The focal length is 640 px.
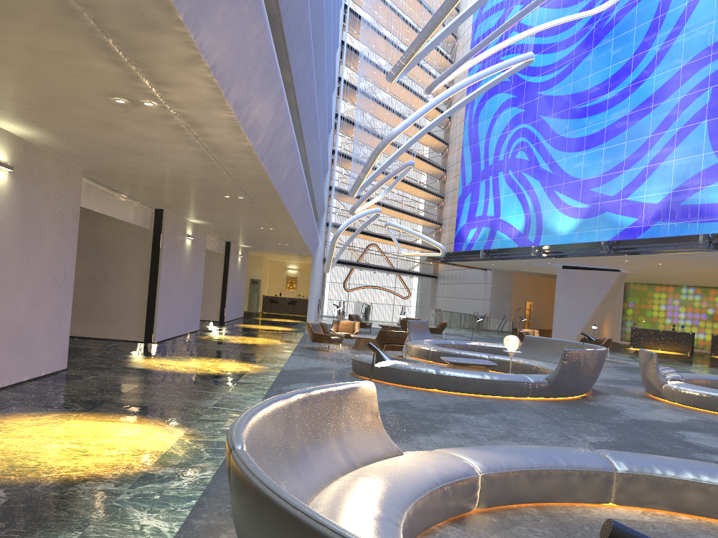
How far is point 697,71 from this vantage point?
82.2 ft

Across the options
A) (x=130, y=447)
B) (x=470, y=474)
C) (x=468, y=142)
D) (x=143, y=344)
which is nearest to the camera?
(x=470, y=474)

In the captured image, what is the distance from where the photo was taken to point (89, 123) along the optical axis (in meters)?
7.62

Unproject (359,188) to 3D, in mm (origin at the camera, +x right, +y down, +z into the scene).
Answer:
(35, -3737, 29798)

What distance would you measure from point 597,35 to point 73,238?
92.2ft

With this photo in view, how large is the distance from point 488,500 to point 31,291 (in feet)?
24.3

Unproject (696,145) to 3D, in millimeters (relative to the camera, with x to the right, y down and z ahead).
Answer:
(13041, -4792, 24741)

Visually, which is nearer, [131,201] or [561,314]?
[131,201]

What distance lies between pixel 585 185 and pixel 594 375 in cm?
2014

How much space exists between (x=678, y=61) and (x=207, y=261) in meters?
21.0

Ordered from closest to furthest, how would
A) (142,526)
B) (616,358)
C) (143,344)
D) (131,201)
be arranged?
(142,526) → (131,201) → (143,344) → (616,358)

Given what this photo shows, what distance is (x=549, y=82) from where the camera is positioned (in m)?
34.3

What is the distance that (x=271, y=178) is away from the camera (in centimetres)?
1059

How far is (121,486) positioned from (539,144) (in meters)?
32.8

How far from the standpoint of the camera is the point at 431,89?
2268cm

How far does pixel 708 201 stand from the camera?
23932 millimetres

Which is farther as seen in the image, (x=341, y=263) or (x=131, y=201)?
(x=341, y=263)

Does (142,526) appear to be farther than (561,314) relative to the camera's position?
No

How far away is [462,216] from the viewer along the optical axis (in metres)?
42.0

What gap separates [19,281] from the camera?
8944mm

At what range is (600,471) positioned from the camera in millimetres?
5434

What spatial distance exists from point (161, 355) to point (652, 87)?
23.5 m

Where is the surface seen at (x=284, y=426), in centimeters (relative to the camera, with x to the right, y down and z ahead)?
(-48, 101, 404)
